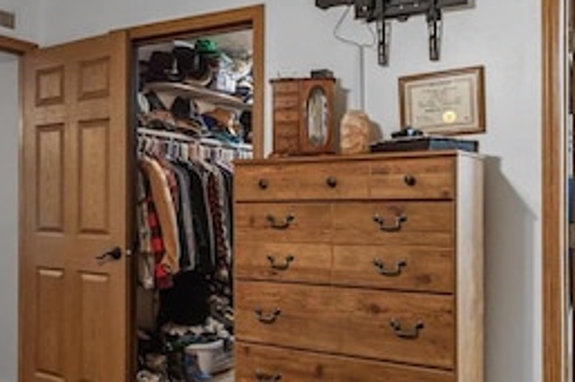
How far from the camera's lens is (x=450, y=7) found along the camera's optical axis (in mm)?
2983

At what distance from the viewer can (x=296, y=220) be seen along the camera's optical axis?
2660 mm

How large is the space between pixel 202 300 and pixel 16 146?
5.69 feet

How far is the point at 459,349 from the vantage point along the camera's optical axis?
7.98 ft

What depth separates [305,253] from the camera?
8.65 ft

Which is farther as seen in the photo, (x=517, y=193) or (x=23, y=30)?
(x=23, y=30)

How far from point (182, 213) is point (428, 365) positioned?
7.33 ft

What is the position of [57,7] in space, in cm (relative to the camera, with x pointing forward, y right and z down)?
(388, -136, -108)

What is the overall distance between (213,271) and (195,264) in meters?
0.37

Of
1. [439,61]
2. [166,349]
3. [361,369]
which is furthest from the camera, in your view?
[166,349]

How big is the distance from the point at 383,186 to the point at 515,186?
2.06 ft

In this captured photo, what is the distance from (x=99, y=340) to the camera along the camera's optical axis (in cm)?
345

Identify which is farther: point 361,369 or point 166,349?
point 166,349

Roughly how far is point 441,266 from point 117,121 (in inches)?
73.3

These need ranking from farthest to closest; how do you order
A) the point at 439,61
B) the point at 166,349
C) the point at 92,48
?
the point at 166,349 → the point at 92,48 → the point at 439,61

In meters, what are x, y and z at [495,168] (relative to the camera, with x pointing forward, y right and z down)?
(2.88, 0.78, -0.08)

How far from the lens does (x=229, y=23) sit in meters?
3.39

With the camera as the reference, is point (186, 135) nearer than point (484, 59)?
No

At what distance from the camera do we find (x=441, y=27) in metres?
3.00

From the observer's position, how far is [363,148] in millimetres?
2810

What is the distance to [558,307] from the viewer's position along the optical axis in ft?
9.09

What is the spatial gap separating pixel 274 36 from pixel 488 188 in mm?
1180

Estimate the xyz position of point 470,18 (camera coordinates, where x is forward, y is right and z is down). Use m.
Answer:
(2.96, 0.70, -0.68)
